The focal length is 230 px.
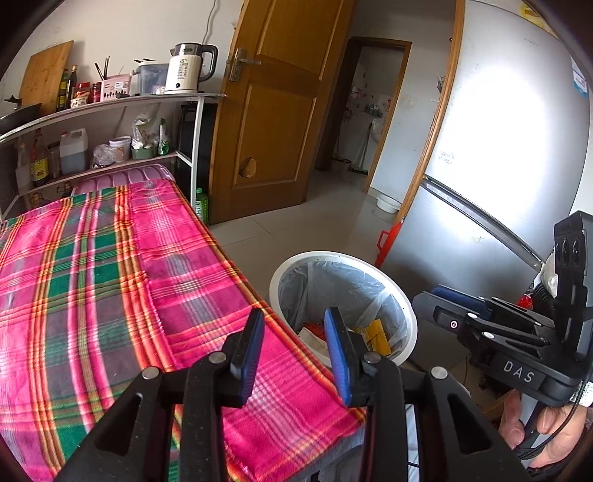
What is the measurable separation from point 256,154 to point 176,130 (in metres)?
0.507

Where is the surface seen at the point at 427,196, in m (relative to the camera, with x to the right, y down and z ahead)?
(0.398, -0.174, 0.579)

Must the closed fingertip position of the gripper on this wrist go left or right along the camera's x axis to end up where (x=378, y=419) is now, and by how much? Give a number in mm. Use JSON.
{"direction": "right", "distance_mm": 23}

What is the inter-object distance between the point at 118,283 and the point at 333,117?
9.697 feet

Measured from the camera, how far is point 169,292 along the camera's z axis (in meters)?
0.213

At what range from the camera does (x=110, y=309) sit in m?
0.171

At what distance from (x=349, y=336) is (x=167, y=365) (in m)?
0.152

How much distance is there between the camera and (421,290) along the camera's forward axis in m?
0.662

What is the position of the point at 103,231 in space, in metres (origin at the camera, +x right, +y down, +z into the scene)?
(-0.289, -0.036, 0.257)

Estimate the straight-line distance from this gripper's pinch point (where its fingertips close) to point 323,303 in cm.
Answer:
32.4

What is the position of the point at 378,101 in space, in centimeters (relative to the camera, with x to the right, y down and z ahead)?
(133.6, -240.5, 279.0)

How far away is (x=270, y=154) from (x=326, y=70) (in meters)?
0.698

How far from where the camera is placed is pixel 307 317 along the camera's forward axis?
0.451 m

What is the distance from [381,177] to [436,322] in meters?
2.503

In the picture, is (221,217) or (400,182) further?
(400,182)

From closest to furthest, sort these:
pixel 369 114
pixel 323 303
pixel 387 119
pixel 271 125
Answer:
pixel 323 303 → pixel 271 125 → pixel 387 119 → pixel 369 114

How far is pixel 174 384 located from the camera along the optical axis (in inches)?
2.52

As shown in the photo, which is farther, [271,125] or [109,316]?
[271,125]

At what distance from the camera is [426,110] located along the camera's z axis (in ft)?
5.315

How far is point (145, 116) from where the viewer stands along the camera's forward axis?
72.5cm

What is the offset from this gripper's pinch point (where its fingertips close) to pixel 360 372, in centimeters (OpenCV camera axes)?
(2.4, 0.7, -5.8)

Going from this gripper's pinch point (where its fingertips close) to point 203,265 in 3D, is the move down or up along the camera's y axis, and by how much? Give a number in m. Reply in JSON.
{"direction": "up", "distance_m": 0.022}

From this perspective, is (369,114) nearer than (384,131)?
No

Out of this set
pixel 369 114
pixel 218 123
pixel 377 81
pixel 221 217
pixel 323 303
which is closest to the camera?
pixel 323 303

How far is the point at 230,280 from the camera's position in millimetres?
252

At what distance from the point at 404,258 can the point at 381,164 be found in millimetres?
1935

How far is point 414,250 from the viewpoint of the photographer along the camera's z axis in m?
0.653
